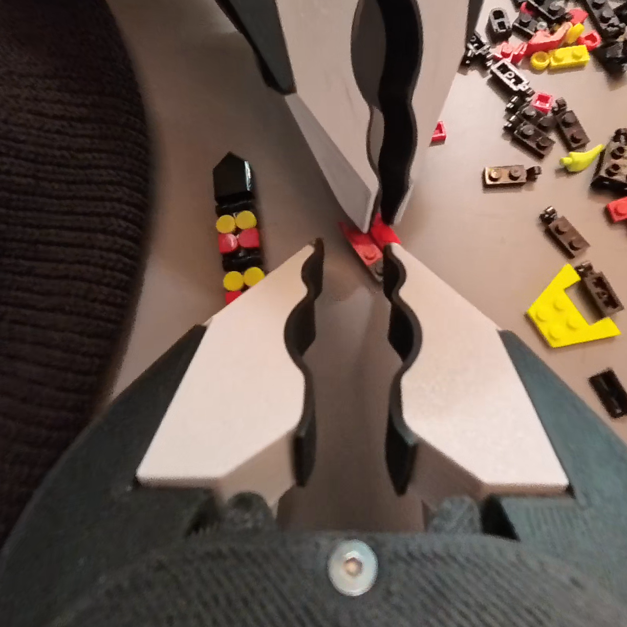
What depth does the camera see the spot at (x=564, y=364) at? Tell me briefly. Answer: About 148 mm.
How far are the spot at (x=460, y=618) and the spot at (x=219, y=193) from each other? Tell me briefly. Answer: Somewhere around 163 mm.
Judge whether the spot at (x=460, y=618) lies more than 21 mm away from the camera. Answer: Yes
